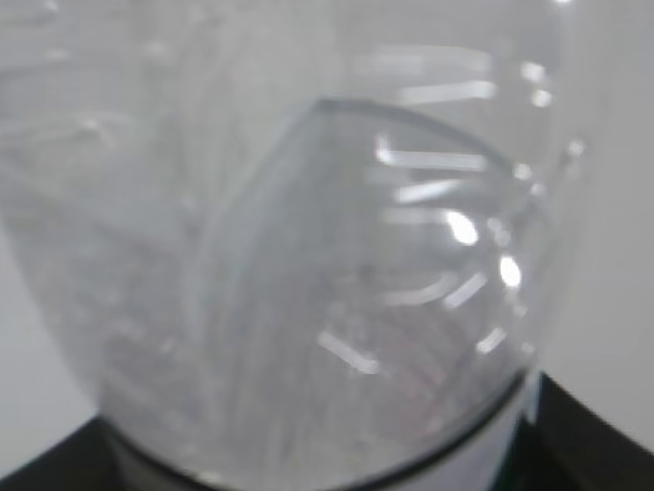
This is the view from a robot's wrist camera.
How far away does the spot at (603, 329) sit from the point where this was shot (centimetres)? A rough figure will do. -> 33 cm
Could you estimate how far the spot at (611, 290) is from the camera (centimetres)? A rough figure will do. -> 33 cm
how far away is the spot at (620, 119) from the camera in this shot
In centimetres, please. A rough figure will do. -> 36 cm
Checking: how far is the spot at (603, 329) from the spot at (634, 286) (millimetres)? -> 30 mm
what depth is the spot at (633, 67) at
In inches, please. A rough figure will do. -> 15 in
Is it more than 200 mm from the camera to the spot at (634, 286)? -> yes
